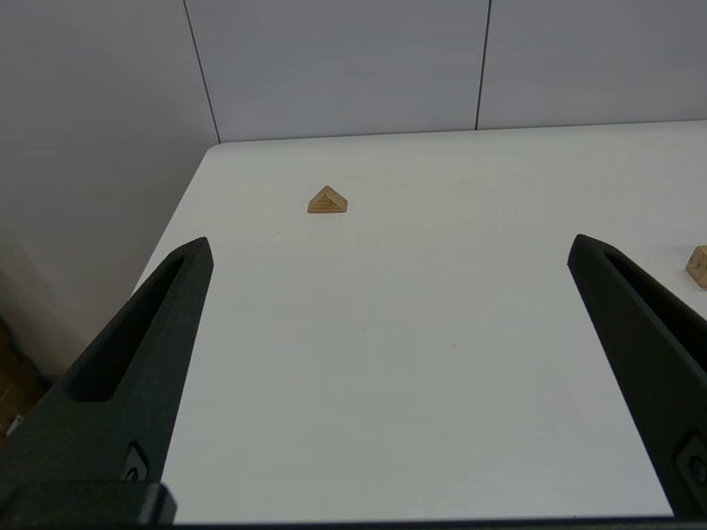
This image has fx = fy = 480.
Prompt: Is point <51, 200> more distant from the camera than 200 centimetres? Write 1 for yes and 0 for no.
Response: 0

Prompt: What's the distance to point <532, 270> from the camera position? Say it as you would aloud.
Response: Forty-eight centimetres

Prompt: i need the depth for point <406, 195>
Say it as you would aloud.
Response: Sixty centimetres

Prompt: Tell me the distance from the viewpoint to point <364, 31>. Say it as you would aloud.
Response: Sixty-four centimetres

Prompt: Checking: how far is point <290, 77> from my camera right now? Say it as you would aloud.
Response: Sixty-eight centimetres

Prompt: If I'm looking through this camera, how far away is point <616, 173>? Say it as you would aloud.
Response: Sixty-one centimetres

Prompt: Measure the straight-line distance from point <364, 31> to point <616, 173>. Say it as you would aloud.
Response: Thirty-nine centimetres

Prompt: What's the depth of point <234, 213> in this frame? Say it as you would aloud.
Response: Fifty-nine centimetres

